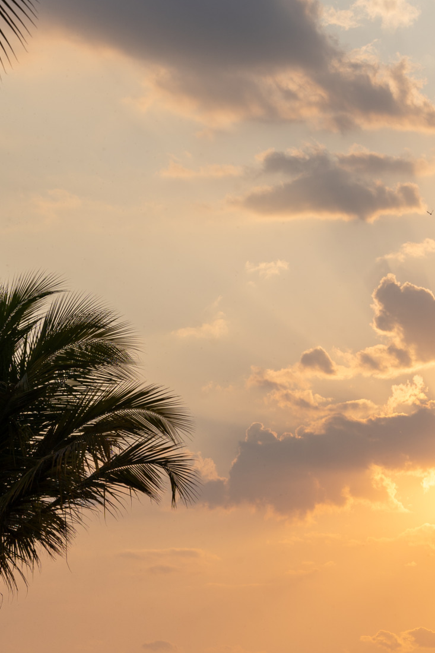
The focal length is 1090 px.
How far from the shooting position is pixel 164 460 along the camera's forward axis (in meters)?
16.9

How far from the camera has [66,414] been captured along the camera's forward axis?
54.2 ft

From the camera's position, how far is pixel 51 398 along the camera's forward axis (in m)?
16.7

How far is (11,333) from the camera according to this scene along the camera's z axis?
1688 cm

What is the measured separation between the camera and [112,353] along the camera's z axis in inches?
677

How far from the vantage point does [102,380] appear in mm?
17076

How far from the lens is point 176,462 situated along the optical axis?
16998 mm
